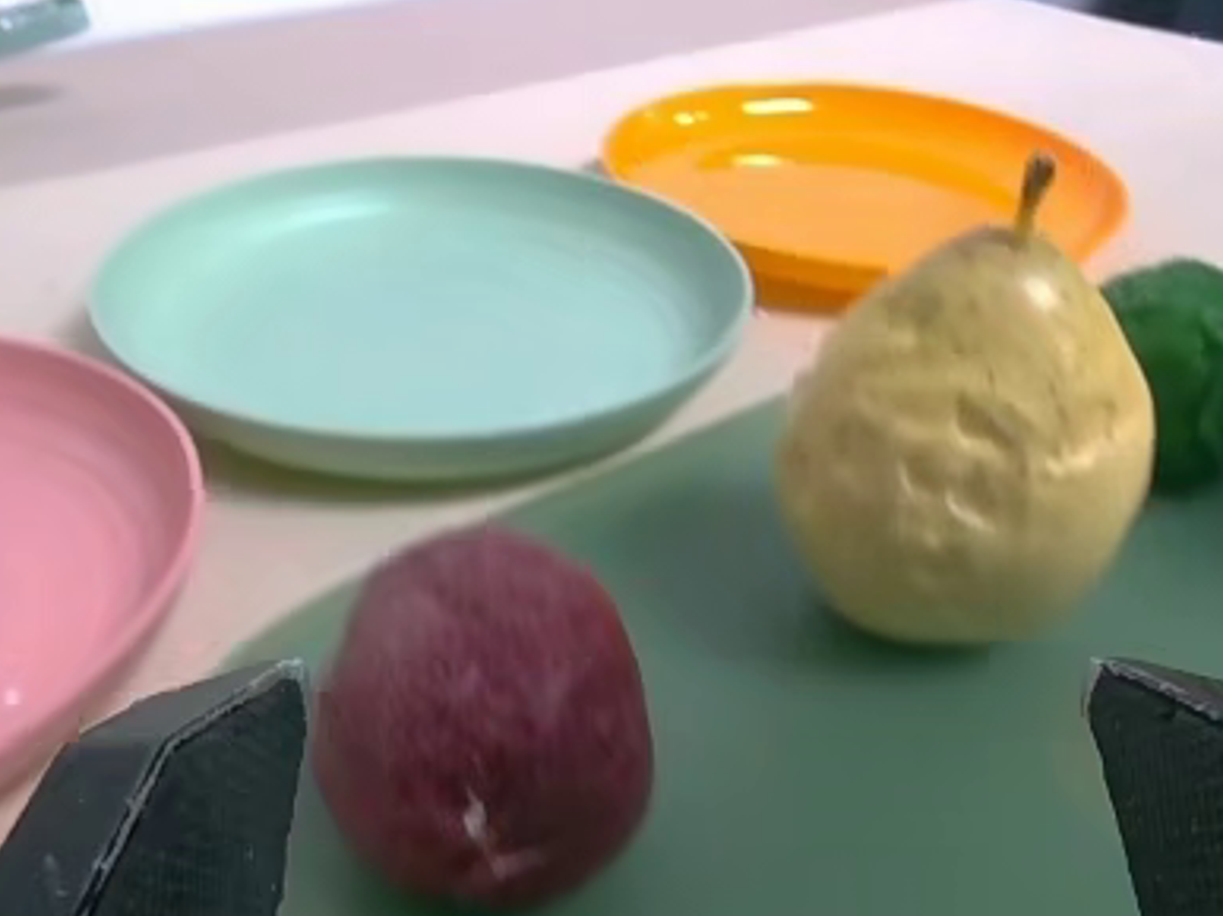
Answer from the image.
Before I do anything, I need to know how wide the pear @ (968, 440) is.
roughly 2.9 inches
Give me the range from the camera to the pear @ (968, 440).
Estimated at 9.0 inches.
